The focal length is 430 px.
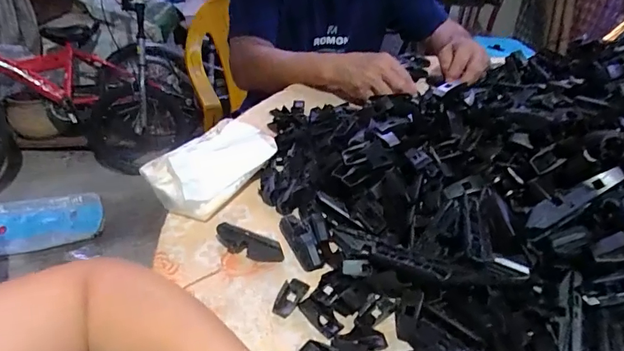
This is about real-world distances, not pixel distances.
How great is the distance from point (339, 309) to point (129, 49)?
1677 millimetres

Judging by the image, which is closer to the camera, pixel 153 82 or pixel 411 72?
pixel 411 72

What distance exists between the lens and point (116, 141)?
70.57 inches

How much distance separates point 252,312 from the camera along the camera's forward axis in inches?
14.50

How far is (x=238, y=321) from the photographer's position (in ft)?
1.180

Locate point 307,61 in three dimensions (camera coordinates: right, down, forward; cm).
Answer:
(-0.7, -18.9, 72.3)

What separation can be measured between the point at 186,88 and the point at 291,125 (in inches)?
58.76

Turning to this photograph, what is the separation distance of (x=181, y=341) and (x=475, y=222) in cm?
25.1

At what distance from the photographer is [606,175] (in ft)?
1.223

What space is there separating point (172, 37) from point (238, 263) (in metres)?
1.934

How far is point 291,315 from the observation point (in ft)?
1.210

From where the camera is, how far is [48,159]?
69.65 inches

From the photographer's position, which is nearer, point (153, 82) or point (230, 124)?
point (230, 124)

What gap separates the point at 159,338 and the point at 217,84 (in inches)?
73.23

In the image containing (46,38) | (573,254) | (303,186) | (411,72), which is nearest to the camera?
(573,254)

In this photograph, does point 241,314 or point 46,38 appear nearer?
point 241,314

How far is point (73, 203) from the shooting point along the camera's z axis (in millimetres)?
1559

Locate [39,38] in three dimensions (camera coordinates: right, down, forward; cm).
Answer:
(-104.3, -52.2, 165.7)

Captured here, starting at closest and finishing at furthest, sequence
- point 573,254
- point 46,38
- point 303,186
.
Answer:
point 573,254
point 303,186
point 46,38

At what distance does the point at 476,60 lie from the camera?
74.8 cm

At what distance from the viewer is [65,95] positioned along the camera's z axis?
1669 mm

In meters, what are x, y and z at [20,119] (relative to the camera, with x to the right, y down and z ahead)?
(-1.141, -0.220, 1.694)

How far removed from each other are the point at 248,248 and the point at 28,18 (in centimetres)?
166.2
